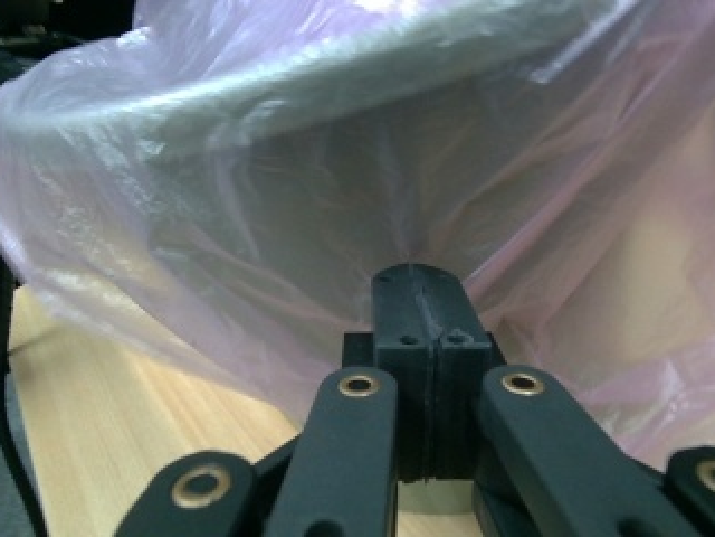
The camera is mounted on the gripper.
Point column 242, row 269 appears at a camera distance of 5.1 inches.
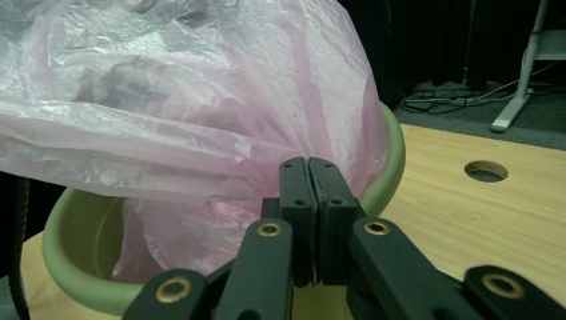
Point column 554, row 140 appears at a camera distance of 53.5 inches.
